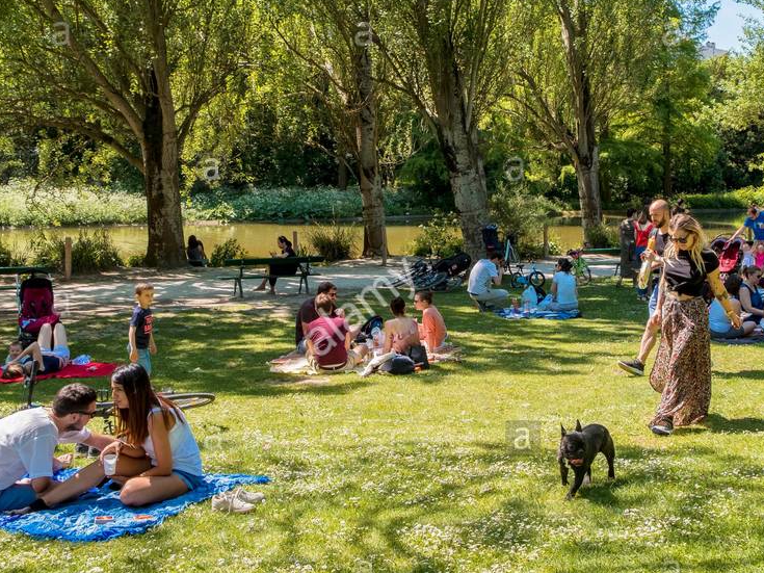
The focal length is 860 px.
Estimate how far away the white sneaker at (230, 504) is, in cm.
548.0
